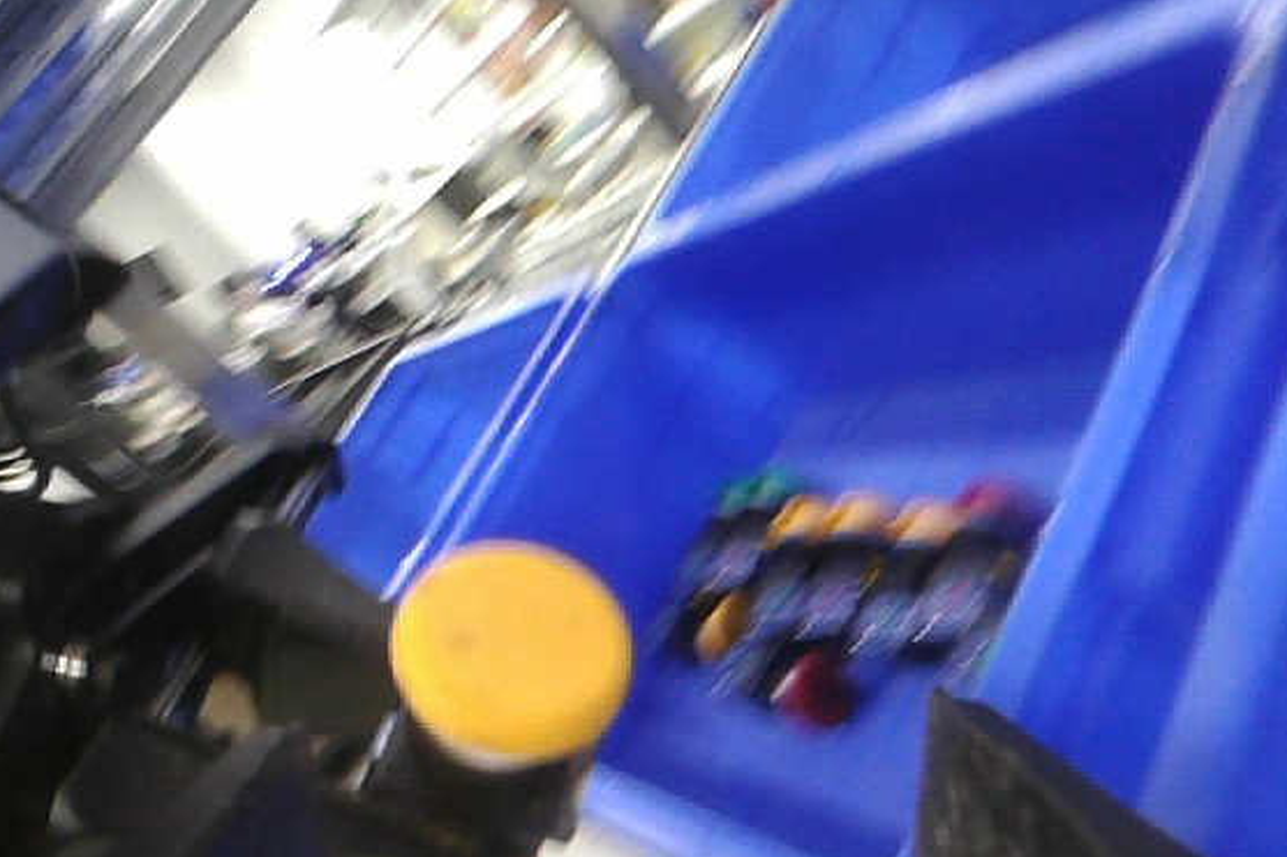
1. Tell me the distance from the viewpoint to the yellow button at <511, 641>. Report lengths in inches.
around 7 inches
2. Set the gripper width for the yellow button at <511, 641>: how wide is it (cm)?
around 4 centimeters
